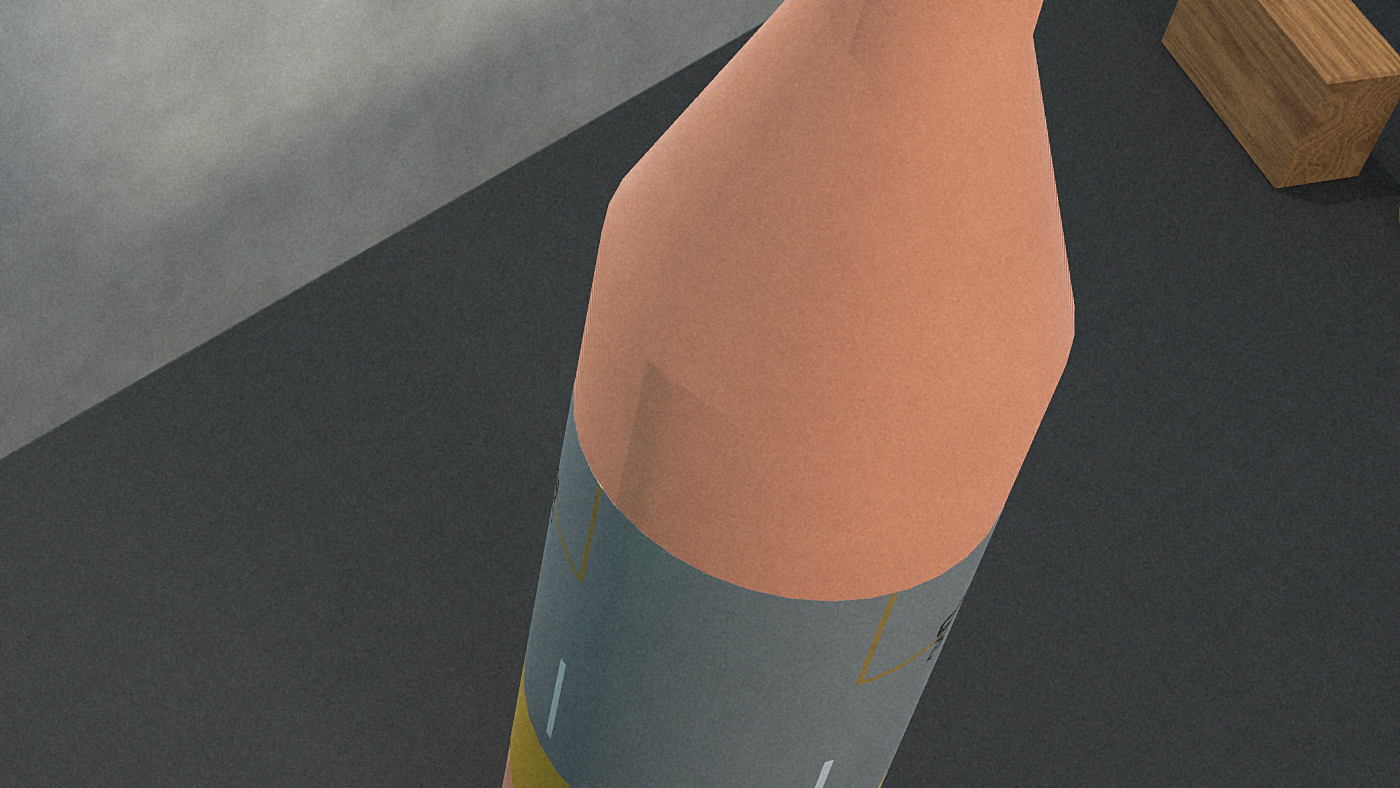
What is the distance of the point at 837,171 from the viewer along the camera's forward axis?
0.277m

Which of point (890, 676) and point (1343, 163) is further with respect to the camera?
point (1343, 163)

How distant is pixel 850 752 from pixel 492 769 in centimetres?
12.7

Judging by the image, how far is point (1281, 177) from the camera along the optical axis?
25.50 inches

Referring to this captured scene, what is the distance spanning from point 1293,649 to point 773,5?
605mm

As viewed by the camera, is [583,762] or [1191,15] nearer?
[583,762]

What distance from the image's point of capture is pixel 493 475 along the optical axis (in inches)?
20.45

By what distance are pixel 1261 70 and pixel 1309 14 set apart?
0.073 feet

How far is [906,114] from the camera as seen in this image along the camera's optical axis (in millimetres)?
272

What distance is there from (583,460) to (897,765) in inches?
7.09

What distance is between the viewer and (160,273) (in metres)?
0.795

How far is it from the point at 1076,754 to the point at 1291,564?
0.314 ft

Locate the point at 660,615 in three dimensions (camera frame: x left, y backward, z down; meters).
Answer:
(0.006, -0.332, 0.036)

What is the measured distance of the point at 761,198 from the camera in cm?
28.3

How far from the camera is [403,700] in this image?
0.470 metres

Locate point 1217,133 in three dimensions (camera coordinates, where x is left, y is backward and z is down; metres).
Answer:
(-0.171, -0.667, -0.086)

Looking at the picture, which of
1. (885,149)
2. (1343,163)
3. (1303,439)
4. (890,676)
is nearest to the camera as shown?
(885,149)

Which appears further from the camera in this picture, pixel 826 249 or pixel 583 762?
pixel 583 762

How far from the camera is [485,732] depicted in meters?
0.468

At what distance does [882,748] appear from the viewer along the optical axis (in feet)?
1.220

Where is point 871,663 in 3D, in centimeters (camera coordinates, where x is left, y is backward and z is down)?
(-2.9, -33.8, 4.5)

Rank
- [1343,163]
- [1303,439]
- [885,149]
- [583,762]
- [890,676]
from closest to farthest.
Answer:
[885,149] < [890,676] < [583,762] < [1303,439] < [1343,163]

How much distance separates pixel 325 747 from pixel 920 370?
22.2 centimetres
